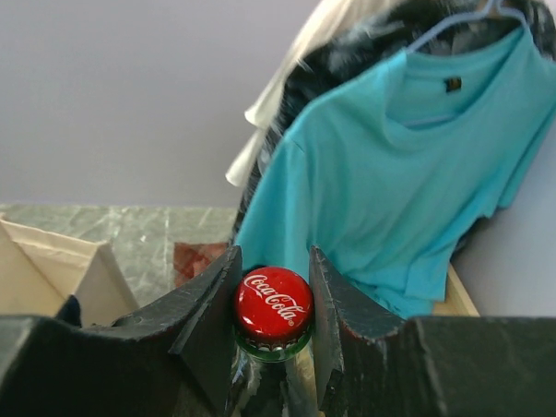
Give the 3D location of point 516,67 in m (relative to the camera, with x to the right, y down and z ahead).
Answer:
(0.266, -0.157, 0.393)

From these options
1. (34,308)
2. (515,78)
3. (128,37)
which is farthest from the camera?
(128,37)

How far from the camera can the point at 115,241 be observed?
726 mm

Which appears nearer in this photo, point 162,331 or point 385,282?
point 162,331

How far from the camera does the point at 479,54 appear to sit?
36.9 cm

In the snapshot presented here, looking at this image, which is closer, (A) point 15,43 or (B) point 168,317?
(B) point 168,317

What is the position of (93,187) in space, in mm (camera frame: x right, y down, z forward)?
(-387, -43, 766)

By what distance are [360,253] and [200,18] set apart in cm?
42.7

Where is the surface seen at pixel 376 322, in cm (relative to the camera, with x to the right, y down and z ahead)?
(2.1, 2.4, 7.5)

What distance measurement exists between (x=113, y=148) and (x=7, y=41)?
0.221 meters

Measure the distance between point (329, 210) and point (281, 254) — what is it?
0.077m

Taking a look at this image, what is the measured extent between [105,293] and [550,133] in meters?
0.605

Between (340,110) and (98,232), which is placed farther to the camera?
(98,232)

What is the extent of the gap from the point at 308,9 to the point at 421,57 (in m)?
0.254

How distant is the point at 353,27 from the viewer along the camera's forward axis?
1.046 ft

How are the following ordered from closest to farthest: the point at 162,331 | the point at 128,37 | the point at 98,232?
the point at 162,331 < the point at 128,37 < the point at 98,232

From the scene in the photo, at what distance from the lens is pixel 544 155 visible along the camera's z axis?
488 millimetres

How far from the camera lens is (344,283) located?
0.335 feet

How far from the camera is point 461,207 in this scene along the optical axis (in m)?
0.556

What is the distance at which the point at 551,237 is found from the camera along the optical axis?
1.556 ft

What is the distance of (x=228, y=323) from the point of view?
0.107 m

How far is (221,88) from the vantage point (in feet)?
2.000

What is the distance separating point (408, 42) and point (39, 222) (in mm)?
767
